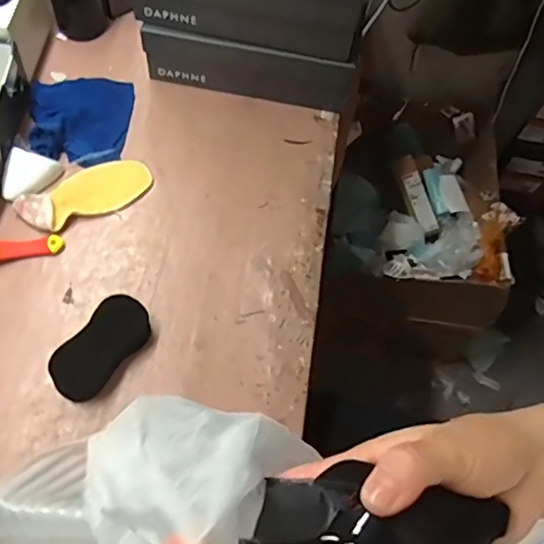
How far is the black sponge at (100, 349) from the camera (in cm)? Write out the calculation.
Opposite edges: (142, 304), (58, 392)
Real size ≈ 14.0 cm
Size in pixels = √((142 − 58)² + (392 − 304)²) = 122 px
Focal length ≈ 570 px
Depth = focal length × real size ÷ size in pixels = 570 × 14.0 ÷ 122 = 65.4 cm
